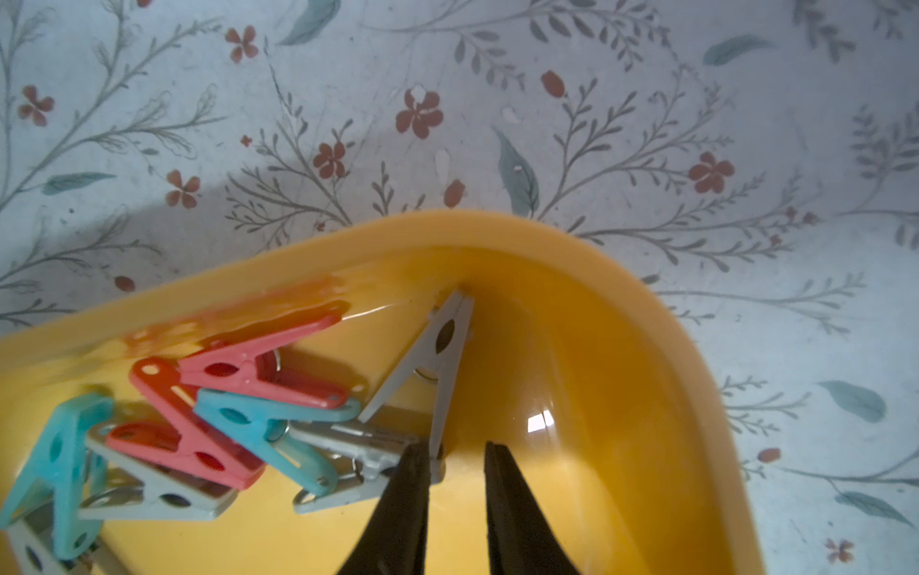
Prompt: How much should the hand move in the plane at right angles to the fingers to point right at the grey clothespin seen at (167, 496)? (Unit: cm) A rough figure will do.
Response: left: 10 cm and down: 3 cm

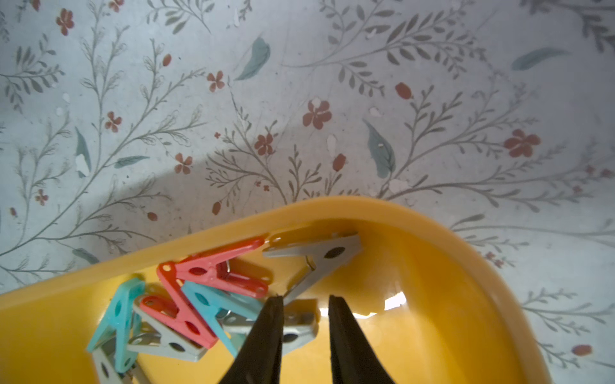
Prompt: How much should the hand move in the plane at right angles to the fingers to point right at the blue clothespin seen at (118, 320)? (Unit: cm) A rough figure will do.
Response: left: 12 cm and down: 5 cm

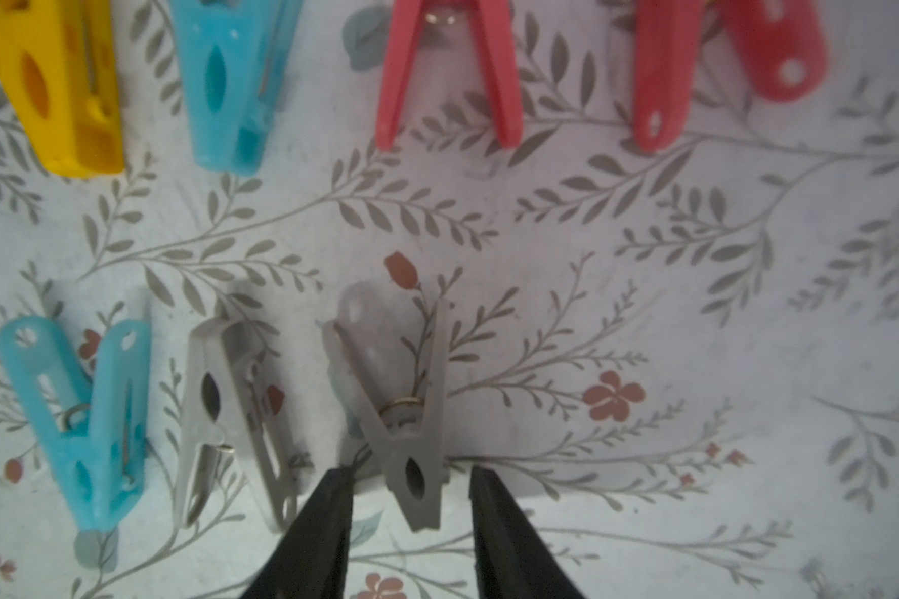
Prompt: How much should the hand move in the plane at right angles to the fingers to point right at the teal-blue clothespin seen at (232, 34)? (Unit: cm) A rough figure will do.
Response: left: 3 cm and up: 10 cm

